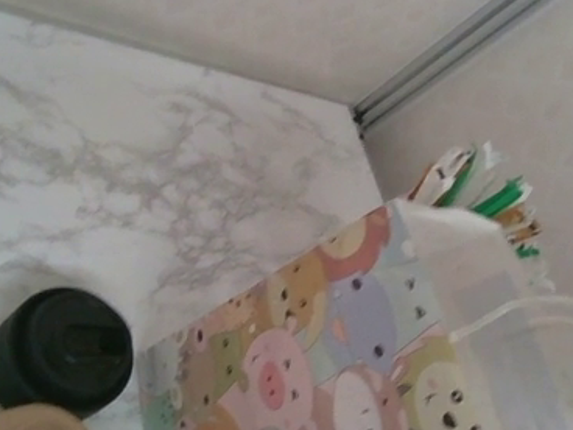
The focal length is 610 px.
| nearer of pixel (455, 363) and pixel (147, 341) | pixel (455, 363) |
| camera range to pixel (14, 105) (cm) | 51 |
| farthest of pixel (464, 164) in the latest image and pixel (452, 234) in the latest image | pixel (464, 164) in the latest image |
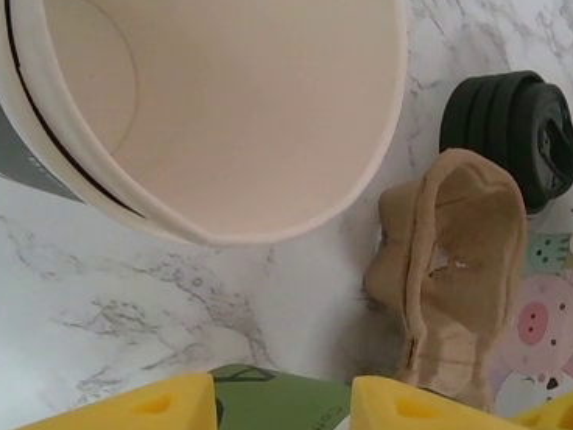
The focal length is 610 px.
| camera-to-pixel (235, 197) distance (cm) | 15 |
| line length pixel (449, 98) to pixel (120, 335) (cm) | 25 |
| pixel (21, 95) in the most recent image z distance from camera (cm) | 10 |
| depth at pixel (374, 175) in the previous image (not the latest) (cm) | 93 |
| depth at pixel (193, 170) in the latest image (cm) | 17 |
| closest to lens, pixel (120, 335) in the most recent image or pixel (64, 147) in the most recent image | pixel (64, 147) in the most recent image |
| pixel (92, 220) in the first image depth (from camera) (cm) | 51 |
